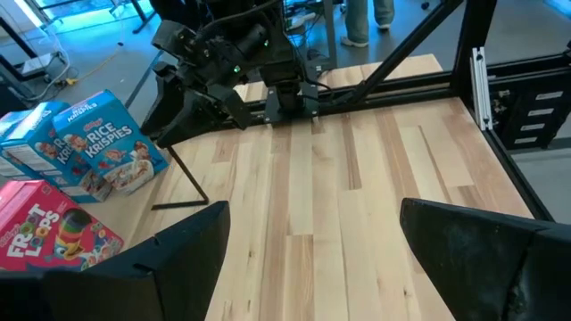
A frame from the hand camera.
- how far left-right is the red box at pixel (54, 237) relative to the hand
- left 0.231 m
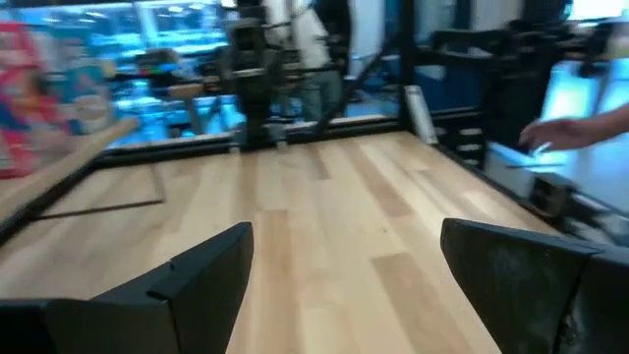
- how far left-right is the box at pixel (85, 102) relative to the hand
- left 0.304 m
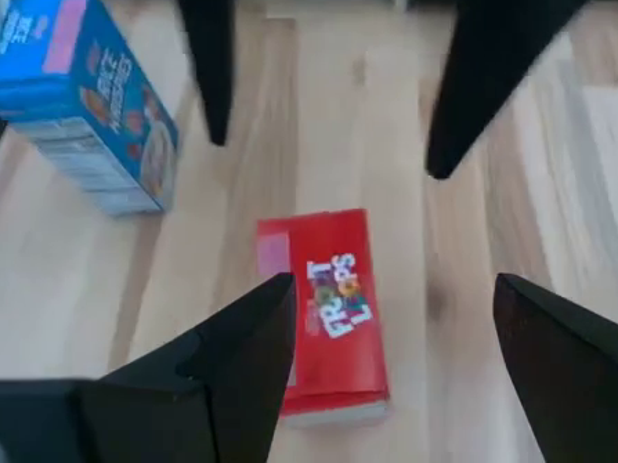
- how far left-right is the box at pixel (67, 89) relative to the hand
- left 0.149 m
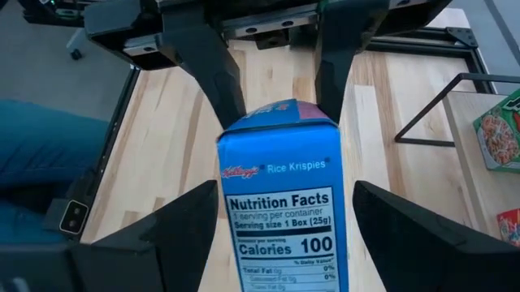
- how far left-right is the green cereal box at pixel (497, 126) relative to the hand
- right 0.268 m
